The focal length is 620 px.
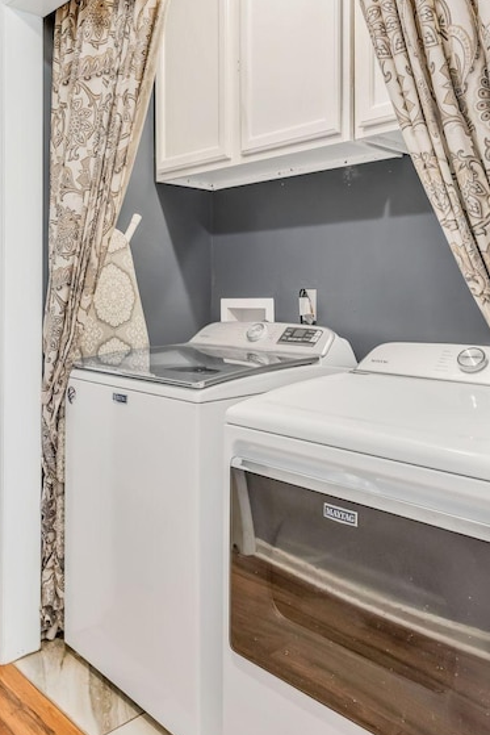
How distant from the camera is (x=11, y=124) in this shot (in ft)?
6.21

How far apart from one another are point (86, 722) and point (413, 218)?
5.71ft

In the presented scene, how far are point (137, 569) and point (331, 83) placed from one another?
1498 millimetres

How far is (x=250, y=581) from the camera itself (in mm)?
1456

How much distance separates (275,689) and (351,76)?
61.3 inches

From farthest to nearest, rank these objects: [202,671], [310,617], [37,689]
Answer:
[37,689], [202,671], [310,617]

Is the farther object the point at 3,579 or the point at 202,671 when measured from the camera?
the point at 3,579

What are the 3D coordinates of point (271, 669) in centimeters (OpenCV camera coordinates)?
(5, 64, 143)

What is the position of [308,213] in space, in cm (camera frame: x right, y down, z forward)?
(23, -57, 223)

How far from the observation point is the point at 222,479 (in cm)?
166

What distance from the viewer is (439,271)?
6.19 ft

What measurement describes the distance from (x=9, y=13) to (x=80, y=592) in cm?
186

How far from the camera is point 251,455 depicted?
1.43 m

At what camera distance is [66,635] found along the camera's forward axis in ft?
7.20

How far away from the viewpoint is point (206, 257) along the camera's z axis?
2.65m

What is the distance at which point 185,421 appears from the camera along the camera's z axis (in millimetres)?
1618

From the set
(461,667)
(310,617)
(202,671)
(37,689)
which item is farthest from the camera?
(37,689)

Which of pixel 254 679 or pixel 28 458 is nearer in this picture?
pixel 254 679

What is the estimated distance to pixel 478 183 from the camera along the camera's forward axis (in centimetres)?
107

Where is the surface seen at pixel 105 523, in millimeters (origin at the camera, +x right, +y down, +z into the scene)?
(-421, 459, 1939)

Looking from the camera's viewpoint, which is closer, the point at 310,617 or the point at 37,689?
the point at 310,617

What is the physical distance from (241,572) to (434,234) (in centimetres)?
112

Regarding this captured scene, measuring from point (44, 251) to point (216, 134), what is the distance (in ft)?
2.38
